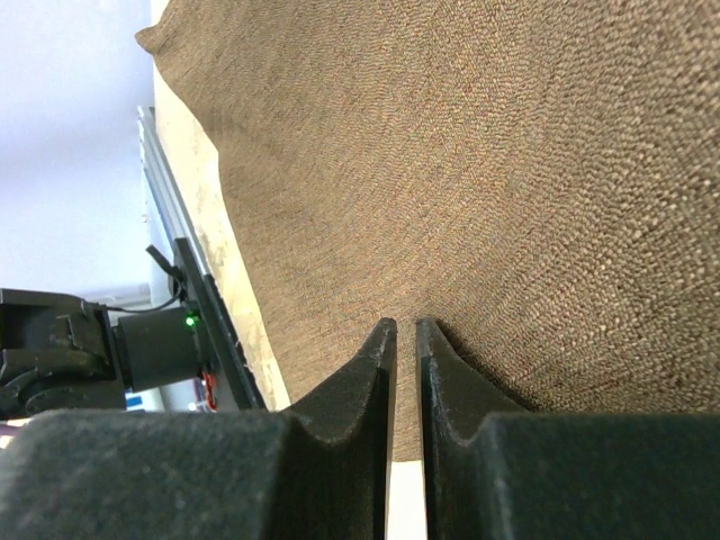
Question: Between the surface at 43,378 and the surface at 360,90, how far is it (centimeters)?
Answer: Roughly 31cm.

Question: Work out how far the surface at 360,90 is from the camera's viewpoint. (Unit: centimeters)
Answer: Roughly 16cm.

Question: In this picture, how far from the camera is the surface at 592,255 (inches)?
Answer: Roughly 4in.

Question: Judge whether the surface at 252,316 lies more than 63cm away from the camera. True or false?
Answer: False.

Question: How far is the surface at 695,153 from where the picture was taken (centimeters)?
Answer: Roughly 7cm.

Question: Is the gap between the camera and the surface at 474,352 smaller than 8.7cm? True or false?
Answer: False.

